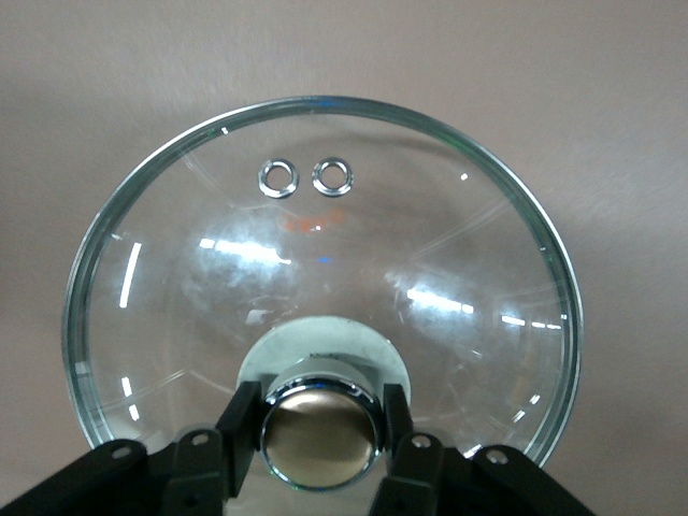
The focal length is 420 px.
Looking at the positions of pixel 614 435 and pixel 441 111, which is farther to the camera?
pixel 614 435

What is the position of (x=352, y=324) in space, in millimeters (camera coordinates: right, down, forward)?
(2, 24, 165)

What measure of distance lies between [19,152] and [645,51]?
356 millimetres

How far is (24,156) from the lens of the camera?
0.806ft

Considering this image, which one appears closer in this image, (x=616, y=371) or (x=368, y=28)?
(x=368, y=28)

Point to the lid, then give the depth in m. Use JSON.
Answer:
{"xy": [324, 247], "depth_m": 0.221}

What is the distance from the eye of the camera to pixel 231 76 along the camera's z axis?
0.756 ft

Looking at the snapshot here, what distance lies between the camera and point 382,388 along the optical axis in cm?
16.7

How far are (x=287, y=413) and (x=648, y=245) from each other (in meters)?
0.230

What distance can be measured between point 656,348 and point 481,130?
174 millimetres

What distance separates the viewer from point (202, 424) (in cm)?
23.2

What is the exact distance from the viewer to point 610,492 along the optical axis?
280mm

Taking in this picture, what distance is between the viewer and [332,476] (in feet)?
0.468

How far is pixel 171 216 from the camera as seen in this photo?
216 millimetres

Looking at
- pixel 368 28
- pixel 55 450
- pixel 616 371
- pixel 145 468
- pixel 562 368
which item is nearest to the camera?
pixel 145 468

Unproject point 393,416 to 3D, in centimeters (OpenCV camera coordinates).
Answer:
(1.5, 5.0, 13.4)

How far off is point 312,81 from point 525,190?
12.7 cm

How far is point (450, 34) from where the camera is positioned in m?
0.221
